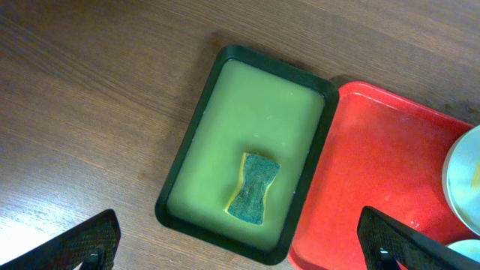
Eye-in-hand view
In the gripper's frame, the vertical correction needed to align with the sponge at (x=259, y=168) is 5.0 in down.
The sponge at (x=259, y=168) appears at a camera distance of 14.0 in.
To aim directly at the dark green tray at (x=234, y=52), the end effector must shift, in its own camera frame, up.
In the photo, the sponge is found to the right of the gripper.
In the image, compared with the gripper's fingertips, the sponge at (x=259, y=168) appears higher.
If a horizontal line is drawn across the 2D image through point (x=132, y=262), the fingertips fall above it.
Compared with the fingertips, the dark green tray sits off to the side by 0.4 in left.
